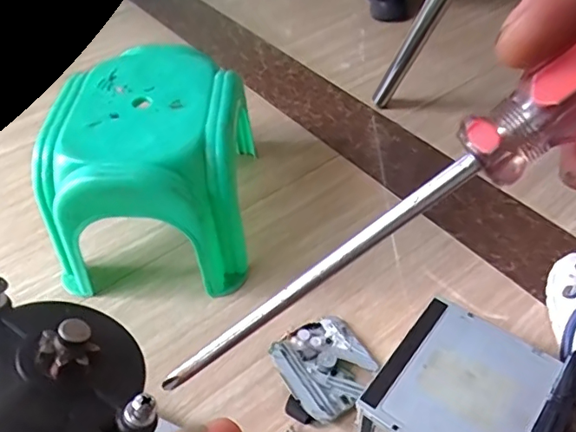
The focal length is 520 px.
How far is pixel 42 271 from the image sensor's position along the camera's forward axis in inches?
31.09

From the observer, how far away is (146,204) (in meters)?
0.64

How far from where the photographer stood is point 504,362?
572 mm

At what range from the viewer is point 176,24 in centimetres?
119.4

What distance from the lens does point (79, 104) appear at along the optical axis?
698 mm

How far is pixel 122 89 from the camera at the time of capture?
726 millimetres

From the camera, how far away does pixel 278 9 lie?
172.8 cm

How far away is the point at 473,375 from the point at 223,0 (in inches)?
63.00

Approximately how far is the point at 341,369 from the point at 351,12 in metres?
1.19

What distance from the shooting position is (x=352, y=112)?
39.03 inches

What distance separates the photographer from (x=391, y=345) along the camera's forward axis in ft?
2.25

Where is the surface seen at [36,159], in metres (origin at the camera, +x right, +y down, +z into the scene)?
(-0.325, -0.073, 0.678)

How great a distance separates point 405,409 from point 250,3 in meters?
1.55

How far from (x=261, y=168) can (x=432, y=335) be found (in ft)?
1.49

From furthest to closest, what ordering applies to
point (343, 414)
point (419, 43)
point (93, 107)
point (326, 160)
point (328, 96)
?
point (328, 96)
point (326, 160)
point (419, 43)
point (93, 107)
point (343, 414)

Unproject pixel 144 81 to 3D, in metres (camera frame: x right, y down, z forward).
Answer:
(-0.202, -0.190, 0.737)

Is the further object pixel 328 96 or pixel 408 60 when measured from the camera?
pixel 328 96

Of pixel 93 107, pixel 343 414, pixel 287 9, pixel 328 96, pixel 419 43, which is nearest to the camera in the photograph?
pixel 343 414

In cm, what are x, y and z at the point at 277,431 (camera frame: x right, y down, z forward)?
(-1.3, 25.8, 62.8)

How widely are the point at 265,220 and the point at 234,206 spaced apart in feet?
0.62

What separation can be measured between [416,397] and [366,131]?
1.766 feet

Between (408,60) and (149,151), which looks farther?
(408,60)
